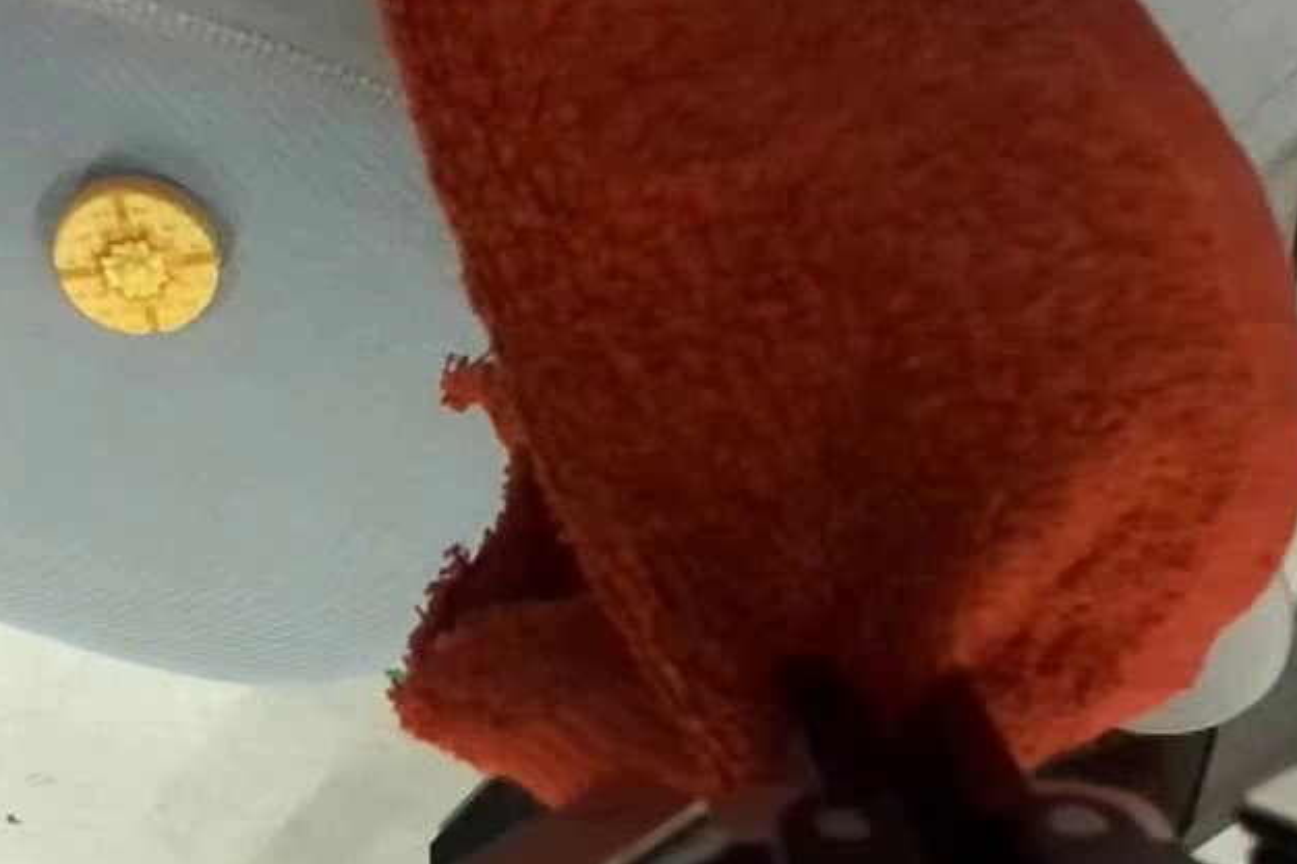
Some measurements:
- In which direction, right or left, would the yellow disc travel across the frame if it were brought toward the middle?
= right
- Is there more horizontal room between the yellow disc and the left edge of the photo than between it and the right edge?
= no
